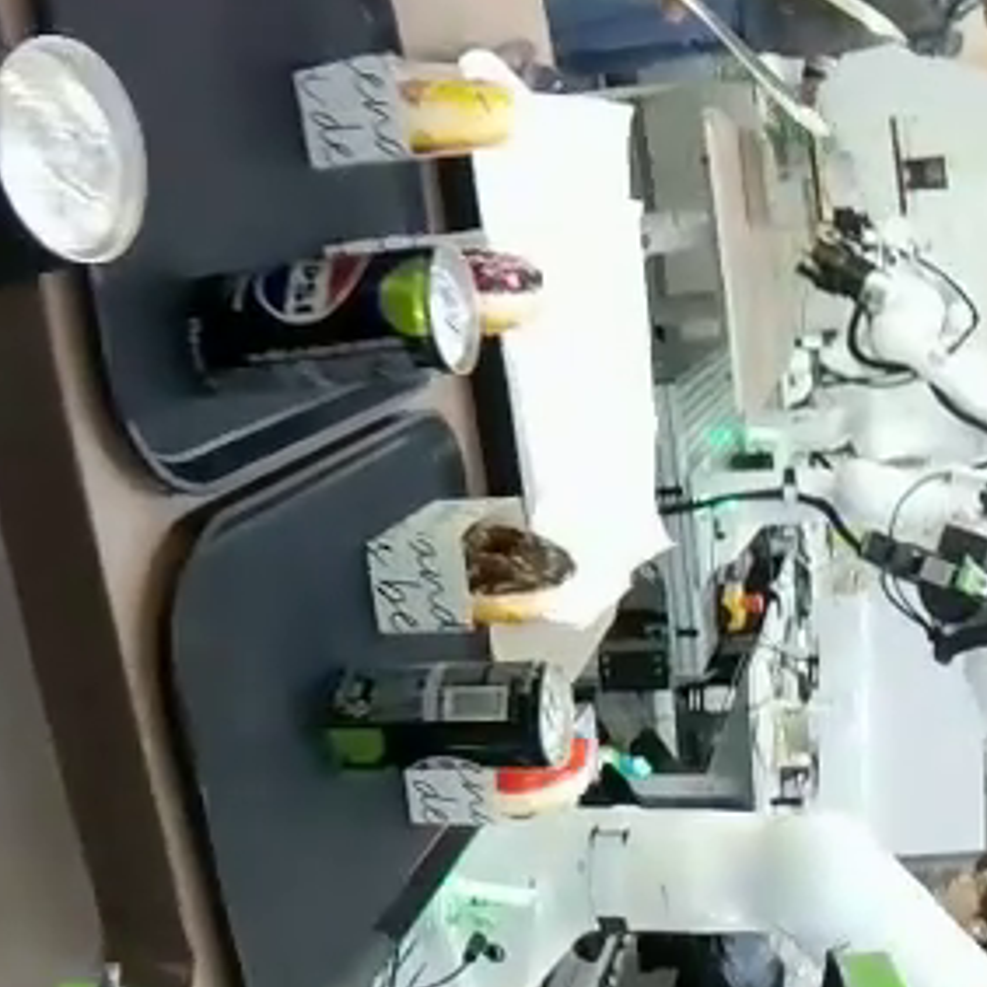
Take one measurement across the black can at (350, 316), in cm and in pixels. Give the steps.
Physical span ≈ 11.9 cm
Edge pixels: (190, 334), (475, 303)
Span in the image = √((475 − 190)² + (334 − 303)²) = 287 px
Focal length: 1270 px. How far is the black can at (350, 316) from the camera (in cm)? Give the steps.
Depth = focal length × physical span / span in the image = 1270 × 11.9 / 287 = 52.7 cm
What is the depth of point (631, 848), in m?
1.21
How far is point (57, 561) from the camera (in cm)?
40.9
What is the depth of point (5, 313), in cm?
38.5
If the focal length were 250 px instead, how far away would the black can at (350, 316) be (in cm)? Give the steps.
Depth = focal length × physical span / span in the image = 250 × 11.9 / 287 = 10.4 cm
